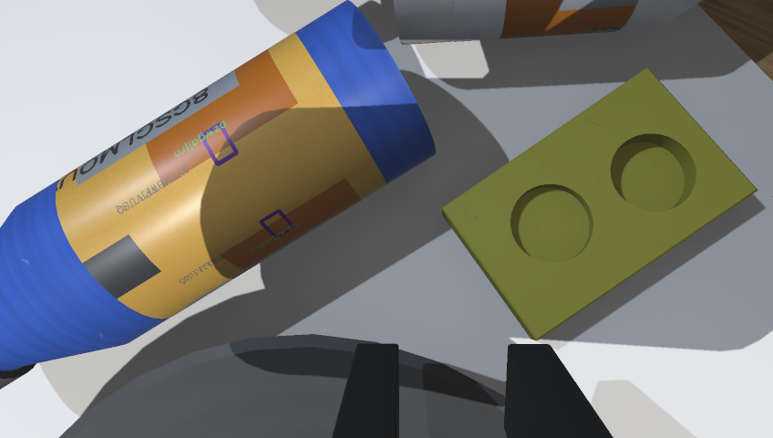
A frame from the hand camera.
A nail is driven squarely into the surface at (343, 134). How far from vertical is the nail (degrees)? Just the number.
36
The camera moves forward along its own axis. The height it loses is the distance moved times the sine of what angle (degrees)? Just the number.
77
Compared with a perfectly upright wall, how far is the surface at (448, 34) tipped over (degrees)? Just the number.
9
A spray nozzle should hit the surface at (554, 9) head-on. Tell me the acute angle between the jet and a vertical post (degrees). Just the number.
78
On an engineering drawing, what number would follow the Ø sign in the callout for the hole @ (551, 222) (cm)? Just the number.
2
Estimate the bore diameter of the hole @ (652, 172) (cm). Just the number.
2
